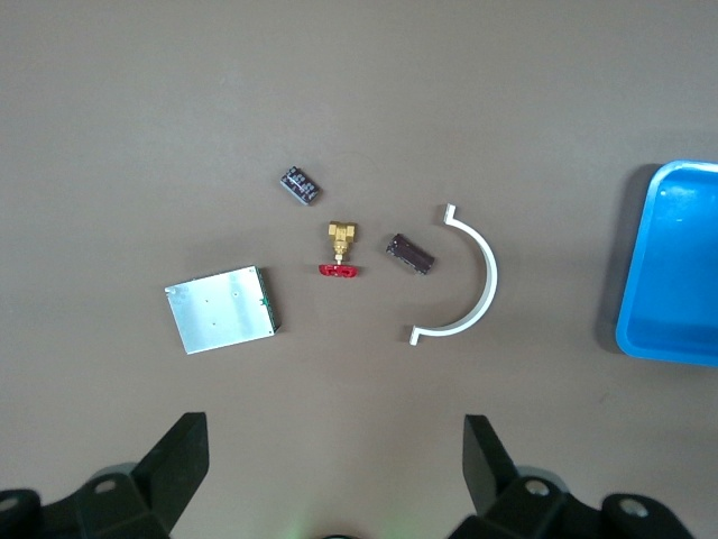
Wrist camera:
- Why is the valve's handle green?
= It's not green, it's red.
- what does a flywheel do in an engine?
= Stores energy and smooths rotation.
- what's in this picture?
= A few small parts, including a brass valve, a curved white handle, a metal box and two dark cylinders, lie on a grey surface with a blue tray at the right and black gripper parts at the bottom.
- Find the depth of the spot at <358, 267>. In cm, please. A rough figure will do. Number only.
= 61
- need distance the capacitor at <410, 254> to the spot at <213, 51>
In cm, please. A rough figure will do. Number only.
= 37
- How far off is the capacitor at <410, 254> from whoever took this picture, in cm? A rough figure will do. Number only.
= 58
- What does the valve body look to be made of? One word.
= Brass
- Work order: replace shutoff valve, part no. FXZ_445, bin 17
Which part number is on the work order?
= The part number is FXZ_445.
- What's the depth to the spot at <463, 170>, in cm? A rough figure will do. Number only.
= 58
